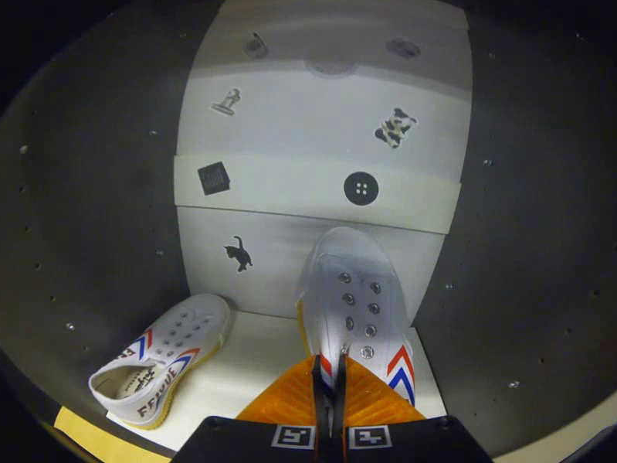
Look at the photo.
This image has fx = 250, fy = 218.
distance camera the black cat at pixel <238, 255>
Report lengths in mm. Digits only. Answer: 320
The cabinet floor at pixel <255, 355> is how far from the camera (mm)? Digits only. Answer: 258
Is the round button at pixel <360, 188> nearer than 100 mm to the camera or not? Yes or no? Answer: No.
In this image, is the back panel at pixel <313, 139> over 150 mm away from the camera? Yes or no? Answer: Yes.
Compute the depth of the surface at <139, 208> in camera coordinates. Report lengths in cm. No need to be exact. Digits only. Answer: 23
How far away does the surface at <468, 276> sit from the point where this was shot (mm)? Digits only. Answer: 219
